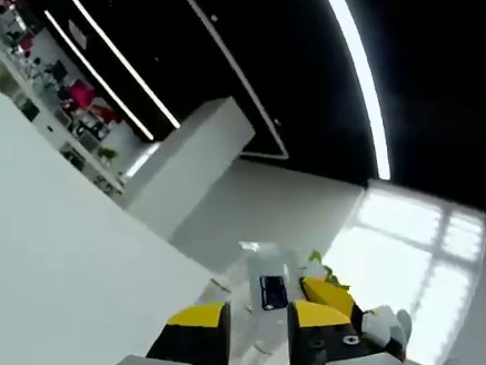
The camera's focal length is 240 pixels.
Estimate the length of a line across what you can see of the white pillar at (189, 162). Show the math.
Actual size ≈ 87.0 cm
Endpoints: (164, 141), (214, 183)
Size in pixels = √((214 - 164)² + (183 - 141)²) = 65 px
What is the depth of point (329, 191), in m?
2.883
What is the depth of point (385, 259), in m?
2.087
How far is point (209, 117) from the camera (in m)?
2.869
